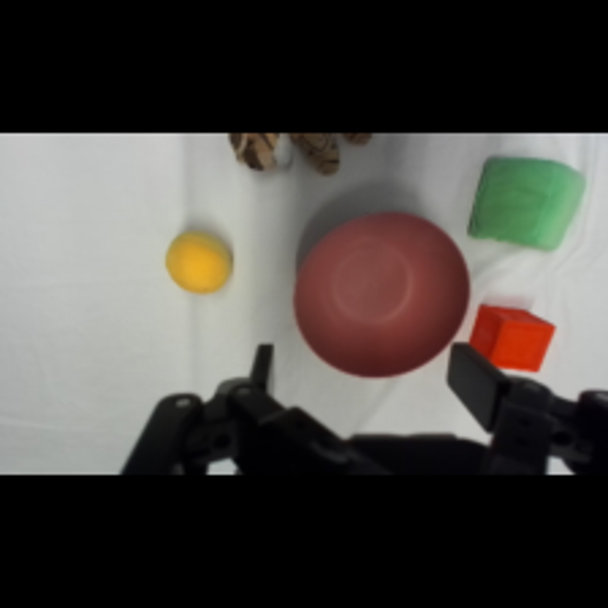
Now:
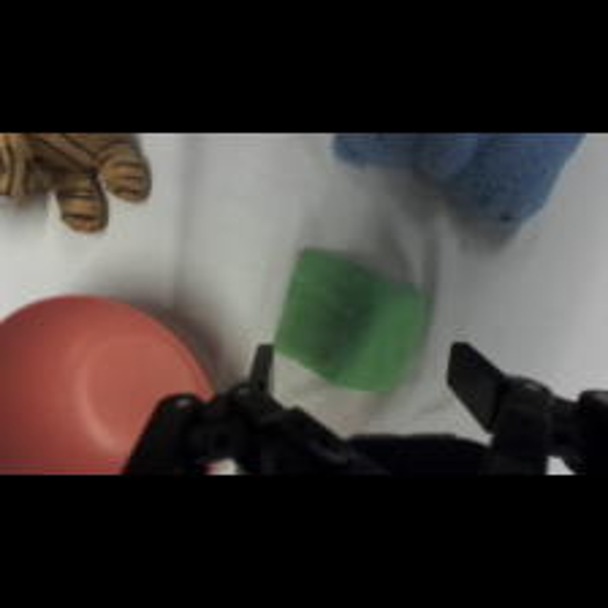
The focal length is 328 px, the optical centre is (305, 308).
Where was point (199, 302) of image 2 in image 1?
[411, 212]
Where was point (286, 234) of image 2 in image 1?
[475, 148]
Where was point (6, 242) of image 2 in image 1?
[262, 194]
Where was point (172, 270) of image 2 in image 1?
[390, 191]
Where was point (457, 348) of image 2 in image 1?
on the gripper
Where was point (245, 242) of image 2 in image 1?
[444, 160]
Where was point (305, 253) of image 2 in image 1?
[494, 159]
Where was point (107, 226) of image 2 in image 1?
[338, 167]
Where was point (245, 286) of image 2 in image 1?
[445, 193]
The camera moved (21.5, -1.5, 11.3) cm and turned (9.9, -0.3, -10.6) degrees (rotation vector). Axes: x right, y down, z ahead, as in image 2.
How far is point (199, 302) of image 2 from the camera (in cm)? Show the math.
Match in image 1: (411, 212)
Lens distortion: small
With the camera's turn undone = (411, 212) rotated by (-9.9, 0.3, 10.6) degrees = (420, 291)
Shift in x = 420 - 199 = 221 px
Pixels from centre = 420 - 305 = 115 px
Depth = (focal length * move right - pixels from centre * move ahead) / shift = (328 * 21.5 - 115 * 11.3) / 221 = (7052 - 1299.5) / 221 = 5752.5 / 221 = 26.0 cm
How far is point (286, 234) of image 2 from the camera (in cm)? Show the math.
Match in image 1: (475, 148)
Lens distortion: small
With the camera's turn undone = (475, 148) rotated by (-9.9, 0.3, 10.6) degrees = (487, 244)
Shift in x = 487 - 286 = 201 px
Pixels from centre = 487 - 305 = 182 px
Depth = (focal length * move right - pixels from centre * move ahead) / shift = (328 * 21.5 - 182 * 11.3) / 201 = (7052 - 2056.6) / 201 = 4995.4 / 201 = 24.9 cm
